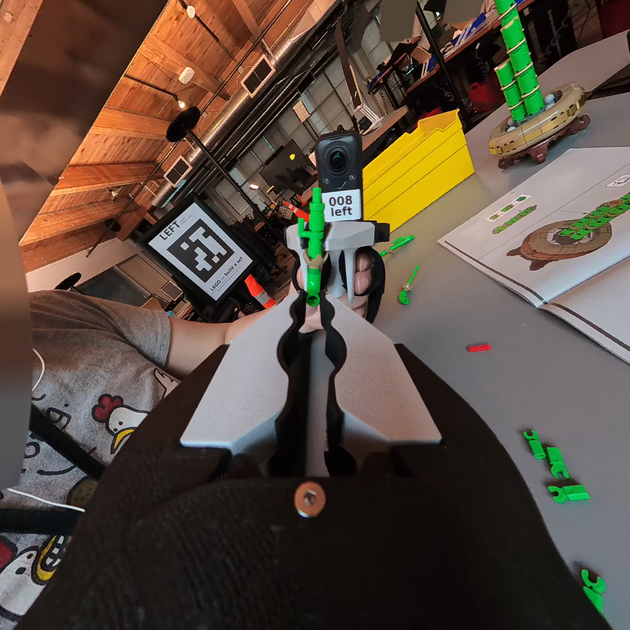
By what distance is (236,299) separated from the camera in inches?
108.35

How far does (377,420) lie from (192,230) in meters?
0.940

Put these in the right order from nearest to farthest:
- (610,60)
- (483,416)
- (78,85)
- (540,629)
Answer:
(540,629)
(483,416)
(610,60)
(78,85)

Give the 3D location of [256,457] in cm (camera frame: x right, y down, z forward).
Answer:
(-1.5, 3.7, 6.9)

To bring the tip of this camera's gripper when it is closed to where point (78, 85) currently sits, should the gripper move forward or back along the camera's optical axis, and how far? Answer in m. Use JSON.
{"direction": "forward", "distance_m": 2.085}

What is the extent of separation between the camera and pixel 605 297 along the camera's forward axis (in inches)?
6.89

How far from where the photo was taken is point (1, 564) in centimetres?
18.9

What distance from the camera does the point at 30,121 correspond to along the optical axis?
2.371 metres

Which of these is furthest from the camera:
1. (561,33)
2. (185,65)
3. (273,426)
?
(185,65)

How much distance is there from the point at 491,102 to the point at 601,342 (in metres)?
3.969

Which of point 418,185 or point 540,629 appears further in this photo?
point 418,185

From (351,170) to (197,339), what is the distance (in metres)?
0.345

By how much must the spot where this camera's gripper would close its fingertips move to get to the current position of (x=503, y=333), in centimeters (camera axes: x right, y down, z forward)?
(15.4, 2.8, 6.0)

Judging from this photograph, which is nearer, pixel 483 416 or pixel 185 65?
pixel 483 416

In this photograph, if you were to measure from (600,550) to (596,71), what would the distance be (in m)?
0.660

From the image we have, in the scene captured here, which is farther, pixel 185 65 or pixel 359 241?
pixel 185 65

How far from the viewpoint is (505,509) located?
5.2 centimetres

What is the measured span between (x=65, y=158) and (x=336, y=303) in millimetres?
3724

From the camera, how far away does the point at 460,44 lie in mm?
2614

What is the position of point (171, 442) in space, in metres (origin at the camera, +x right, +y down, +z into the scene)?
(-0.035, 0.031, 0.064)

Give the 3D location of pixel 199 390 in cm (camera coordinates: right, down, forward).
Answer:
(-3.4, 2.2, 7.7)

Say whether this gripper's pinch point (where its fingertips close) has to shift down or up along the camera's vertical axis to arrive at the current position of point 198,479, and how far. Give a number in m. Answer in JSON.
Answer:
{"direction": "down", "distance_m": 0.049}

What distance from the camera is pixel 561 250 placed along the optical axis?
0.225 m

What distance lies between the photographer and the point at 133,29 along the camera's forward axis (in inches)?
81.11

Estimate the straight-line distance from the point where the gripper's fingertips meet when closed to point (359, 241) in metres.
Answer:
0.049

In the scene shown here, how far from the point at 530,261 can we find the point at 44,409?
48.2cm

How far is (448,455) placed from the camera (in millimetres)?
61
